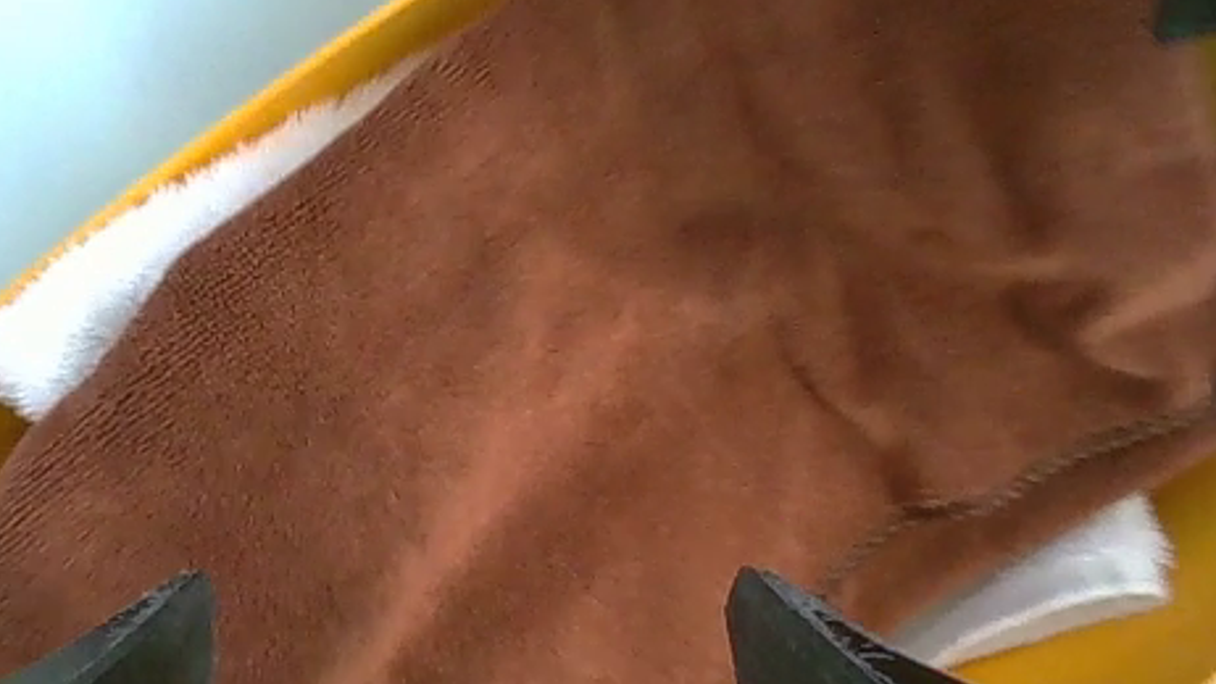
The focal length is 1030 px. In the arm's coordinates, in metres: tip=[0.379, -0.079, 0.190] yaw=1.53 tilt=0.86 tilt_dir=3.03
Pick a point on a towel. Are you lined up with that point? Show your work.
Towel: at (838, 285)
Going straight down, the gripper lands at: (449, 524)
Gap right in the picture ~ 0.098 m
Gap up in the picture ~ 0.055 m
Picture right, in the arm's axes = (cos(yaw), sin(yaw)) = (cos(1.53), sin(1.53)) = (0.041, 0.999)
Picture up, in the arm's axes = (-sin(yaw), cos(yaw)) = (-0.999, 0.041)
Move = gap right * picture right + gap up * picture up = 0.098 * (0.041, 0.999) + 0.055 * (-0.999, 0.041) = (-0.051, 0.100) m
Goal = tip + move = (0.379, -0.079) + (-0.051, 0.100) = (0.328, 0.021) m
Length of the move = sqrt((-0.051)**2 + 0.100**2) = 0.112 m
Lined up (within 0.02 m)? 0.112 >= 0.02, so no
